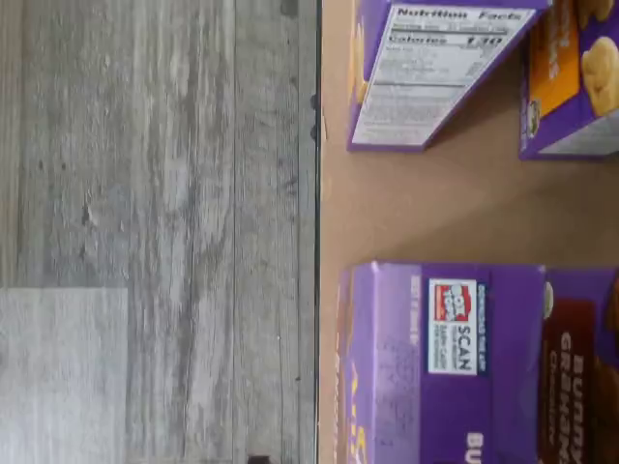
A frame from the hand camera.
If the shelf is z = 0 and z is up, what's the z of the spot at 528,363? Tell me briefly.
It's 20.2 cm up.

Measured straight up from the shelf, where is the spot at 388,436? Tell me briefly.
It's 20.3 cm up.

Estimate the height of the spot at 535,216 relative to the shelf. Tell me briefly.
Its height is 0.0 cm.

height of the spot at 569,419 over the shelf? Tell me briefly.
Its height is 6.2 cm.

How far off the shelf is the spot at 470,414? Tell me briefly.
Its height is 20.5 cm.

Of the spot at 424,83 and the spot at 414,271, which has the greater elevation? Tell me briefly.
The spot at 414,271 is higher.

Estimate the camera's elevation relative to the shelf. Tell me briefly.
It's 35.8 cm up.

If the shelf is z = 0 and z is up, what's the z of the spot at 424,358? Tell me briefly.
It's 20.3 cm up.

